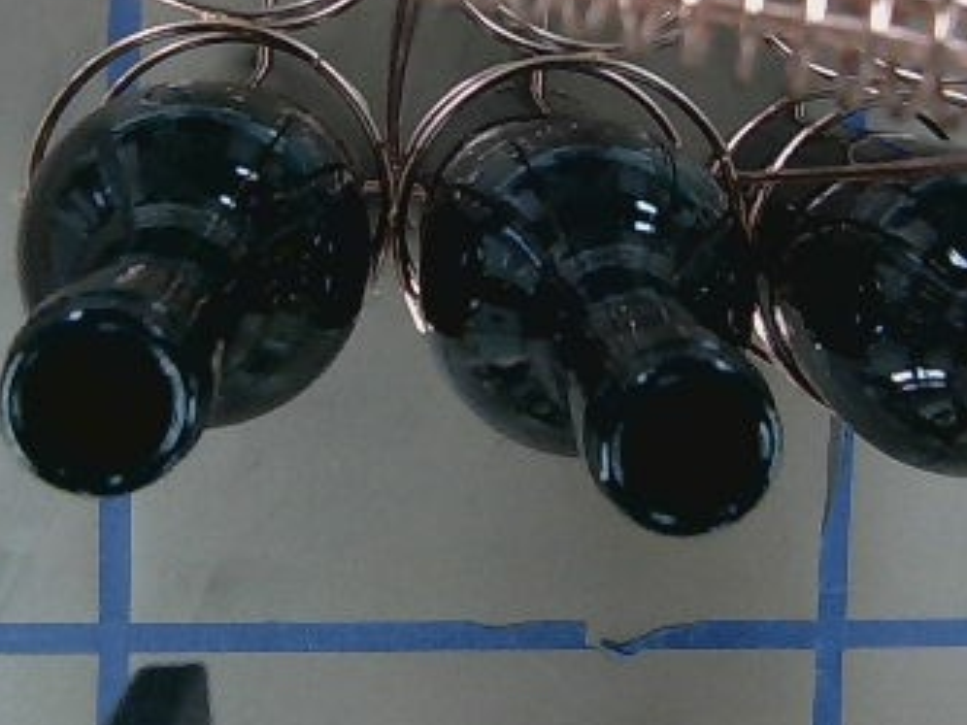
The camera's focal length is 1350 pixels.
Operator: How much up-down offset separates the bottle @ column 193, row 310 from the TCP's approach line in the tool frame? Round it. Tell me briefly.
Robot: Roughly 4 centimeters up.
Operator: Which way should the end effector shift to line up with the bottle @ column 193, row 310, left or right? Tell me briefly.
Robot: Going by the photo, left.
